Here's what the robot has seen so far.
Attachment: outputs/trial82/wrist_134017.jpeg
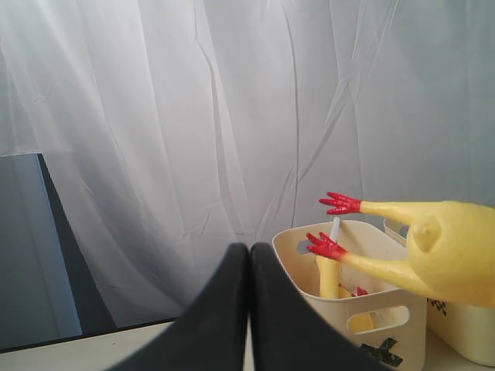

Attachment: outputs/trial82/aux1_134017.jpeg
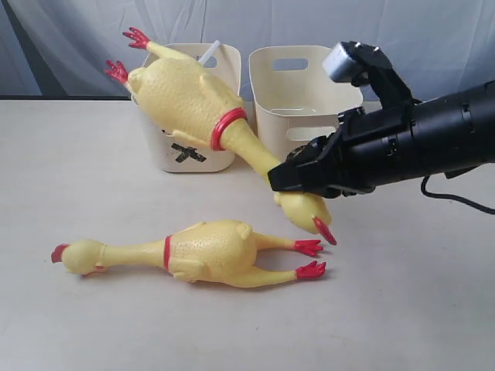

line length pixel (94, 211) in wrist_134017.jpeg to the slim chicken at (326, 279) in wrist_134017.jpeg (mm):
578
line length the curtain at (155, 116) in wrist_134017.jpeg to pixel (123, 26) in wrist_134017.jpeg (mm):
180
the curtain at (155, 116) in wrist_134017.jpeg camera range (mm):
786
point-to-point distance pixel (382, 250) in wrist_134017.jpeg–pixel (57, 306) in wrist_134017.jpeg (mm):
869
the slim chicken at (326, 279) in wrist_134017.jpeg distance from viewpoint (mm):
570
